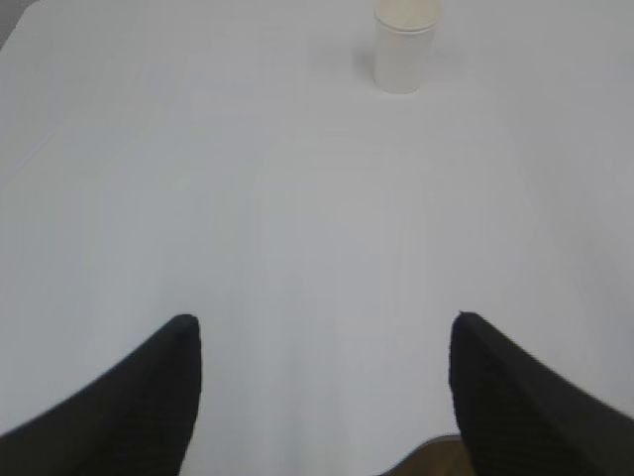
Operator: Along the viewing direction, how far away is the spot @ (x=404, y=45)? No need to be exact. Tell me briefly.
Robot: Somewhere near 492 millimetres.
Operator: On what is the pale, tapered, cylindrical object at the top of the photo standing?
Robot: On a plain white surface
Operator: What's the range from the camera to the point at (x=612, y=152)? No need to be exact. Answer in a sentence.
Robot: The camera is 494 millimetres from the point at (x=612, y=152).
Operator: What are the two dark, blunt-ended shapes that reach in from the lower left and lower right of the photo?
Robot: They are the two fingers of the gripper.
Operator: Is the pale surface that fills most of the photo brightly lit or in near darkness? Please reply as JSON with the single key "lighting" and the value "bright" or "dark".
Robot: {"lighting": "bright"}
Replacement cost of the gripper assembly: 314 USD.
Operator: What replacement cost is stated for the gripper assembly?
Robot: 314 USD
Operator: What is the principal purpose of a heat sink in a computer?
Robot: A heat sink draws heat away from components such as the processor to keep them from overheating.
